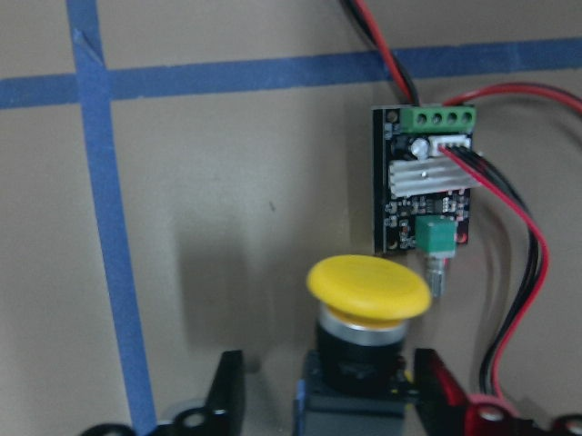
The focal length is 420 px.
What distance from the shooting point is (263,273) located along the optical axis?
0.16m

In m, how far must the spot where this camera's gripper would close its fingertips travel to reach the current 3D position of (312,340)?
0.01

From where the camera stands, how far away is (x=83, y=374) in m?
0.16

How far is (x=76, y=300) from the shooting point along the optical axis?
15.6 centimetres

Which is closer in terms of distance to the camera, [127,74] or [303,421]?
[303,421]

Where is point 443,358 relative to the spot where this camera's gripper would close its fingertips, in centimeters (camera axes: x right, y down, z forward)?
(4.6, -0.3, 0.4)

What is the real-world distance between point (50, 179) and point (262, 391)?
0.11m

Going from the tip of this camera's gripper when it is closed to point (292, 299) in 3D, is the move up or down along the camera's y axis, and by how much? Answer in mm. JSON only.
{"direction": "up", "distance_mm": 28}

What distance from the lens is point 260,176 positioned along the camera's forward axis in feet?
0.49

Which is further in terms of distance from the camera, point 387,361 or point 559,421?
point 387,361

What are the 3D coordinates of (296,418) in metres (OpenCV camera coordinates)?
(0.001, 0.051, 0.108)

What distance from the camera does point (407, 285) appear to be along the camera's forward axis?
129mm

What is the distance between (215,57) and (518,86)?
102 mm

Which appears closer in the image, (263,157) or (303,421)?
(303,421)

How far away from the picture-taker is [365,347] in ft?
0.42

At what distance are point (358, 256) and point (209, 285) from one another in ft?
0.18

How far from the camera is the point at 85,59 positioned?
14.1 centimetres

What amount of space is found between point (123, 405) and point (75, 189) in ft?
0.28

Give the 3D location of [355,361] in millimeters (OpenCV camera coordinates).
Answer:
(19, 44, 131)

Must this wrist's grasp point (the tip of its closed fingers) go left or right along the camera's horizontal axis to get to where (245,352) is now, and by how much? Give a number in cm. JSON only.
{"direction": "left", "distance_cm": 3.1}

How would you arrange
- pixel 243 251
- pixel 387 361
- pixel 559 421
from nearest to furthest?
1. pixel 559 421
2. pixel 387 361
3. pixel 243 251

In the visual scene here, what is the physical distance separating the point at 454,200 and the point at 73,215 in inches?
5.32

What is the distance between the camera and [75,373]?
16.2cm

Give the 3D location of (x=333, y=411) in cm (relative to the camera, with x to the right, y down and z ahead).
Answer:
(1.1, 5.1, 11.2)

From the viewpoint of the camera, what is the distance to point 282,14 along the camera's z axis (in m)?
0.14

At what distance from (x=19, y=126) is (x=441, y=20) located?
14.8 centimetres

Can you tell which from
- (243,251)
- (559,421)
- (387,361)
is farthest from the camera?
(243,251)
